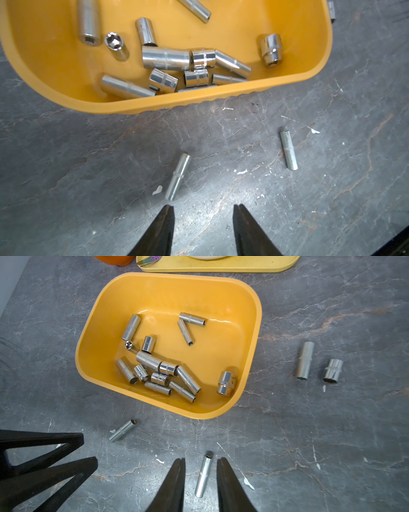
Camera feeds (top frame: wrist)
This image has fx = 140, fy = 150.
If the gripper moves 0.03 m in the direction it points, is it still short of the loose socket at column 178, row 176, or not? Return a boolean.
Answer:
true
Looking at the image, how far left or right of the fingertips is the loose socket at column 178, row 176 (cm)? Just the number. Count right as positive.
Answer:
-2.7
